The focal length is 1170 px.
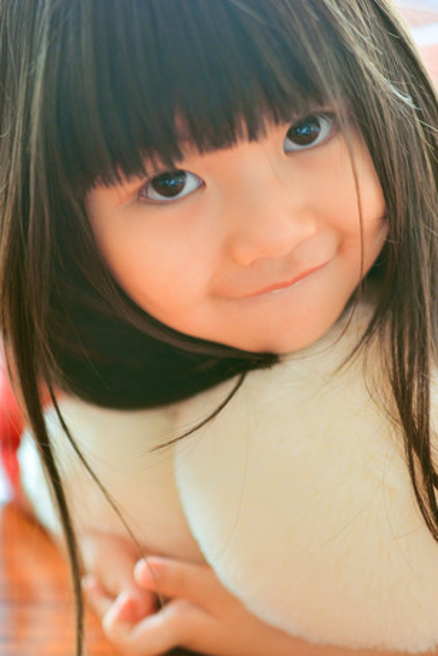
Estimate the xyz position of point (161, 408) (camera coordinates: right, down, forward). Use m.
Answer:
(-0.03, 0.04, 0.60)

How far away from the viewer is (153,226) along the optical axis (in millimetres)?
476

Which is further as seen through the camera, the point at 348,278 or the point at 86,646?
the point at 86,646

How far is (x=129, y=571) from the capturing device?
2.08 feet

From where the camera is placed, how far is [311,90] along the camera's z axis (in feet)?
1.50

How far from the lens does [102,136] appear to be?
17.7 inches

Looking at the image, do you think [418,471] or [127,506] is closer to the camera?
[418,471]

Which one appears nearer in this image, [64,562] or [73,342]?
[73,342]

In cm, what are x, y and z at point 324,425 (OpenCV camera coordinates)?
(5, 4, 54)

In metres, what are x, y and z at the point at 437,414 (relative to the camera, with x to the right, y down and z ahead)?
(0.10, 0.04, 0.53)

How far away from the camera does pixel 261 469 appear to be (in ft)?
1.79

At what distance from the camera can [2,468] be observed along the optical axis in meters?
0.80

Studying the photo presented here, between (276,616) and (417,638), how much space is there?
67 millimetres

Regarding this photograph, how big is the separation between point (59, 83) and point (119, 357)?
0.17m

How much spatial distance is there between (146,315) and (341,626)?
0.17 m

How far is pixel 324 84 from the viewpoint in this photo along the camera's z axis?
45cm

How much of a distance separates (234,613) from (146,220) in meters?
0.23

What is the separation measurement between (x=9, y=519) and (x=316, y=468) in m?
0.29

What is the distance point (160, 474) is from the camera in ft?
2.00

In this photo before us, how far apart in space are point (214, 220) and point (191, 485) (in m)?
0.16

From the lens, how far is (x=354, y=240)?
51cm
